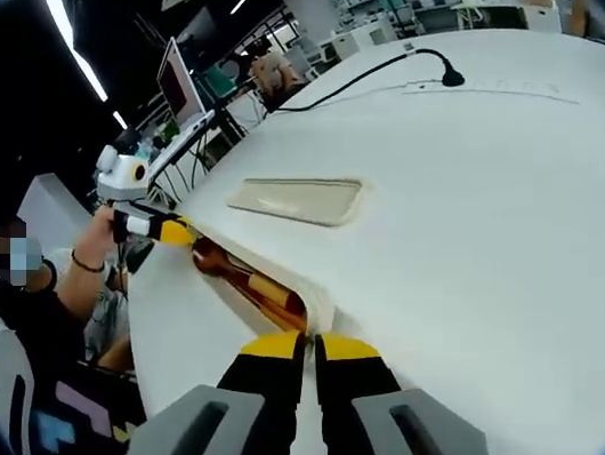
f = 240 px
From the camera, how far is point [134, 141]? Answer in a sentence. The z-distance from the camera to point [134, 141] is 2992 millimeters.
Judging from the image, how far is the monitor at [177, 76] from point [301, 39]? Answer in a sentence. distance from the monitor at [177, 76] to point [301, 39] is roughly 3098 millimeters
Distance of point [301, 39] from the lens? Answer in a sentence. The estimated depth of point [301, 39] from the camera is 2629 millimeters.
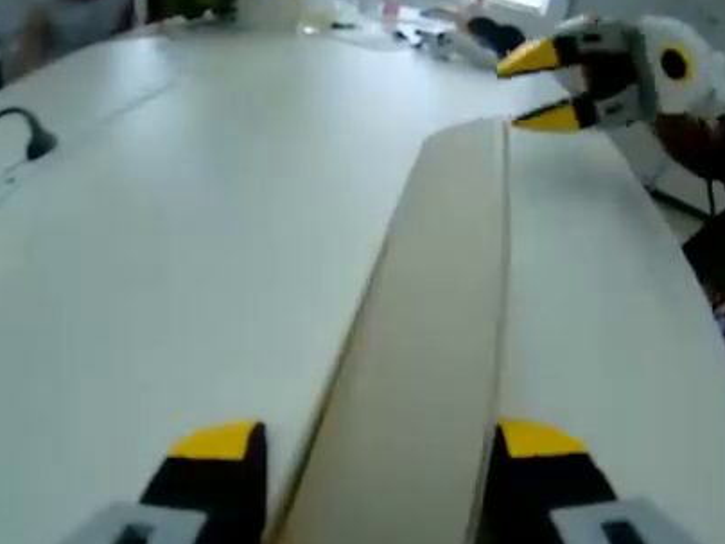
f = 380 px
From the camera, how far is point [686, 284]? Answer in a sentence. The z-distance from the camera to point [686, 284] is 206 millimeters.
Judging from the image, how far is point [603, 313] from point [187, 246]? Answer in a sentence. distance from point [603, 313] to point [187, 246] is roughly 231 millimeters
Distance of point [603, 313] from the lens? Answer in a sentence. The estimated depth of point [603, 313] from the camera is 179 millimeters.
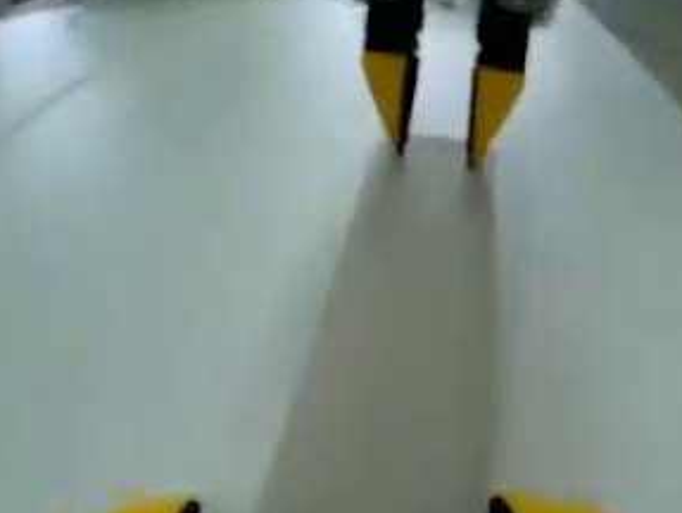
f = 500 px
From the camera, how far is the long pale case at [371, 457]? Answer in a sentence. The z-distance from the camera to the long pale case at [371, 457] is 122 millimeters.
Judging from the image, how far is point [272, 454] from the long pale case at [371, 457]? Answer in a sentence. distance from point [272, 454] to the long pale case at [371, 457] is roughly 37 millimeters
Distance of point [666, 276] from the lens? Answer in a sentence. The estimated depth of point [666, 276] from the camera is 210 millimeters.
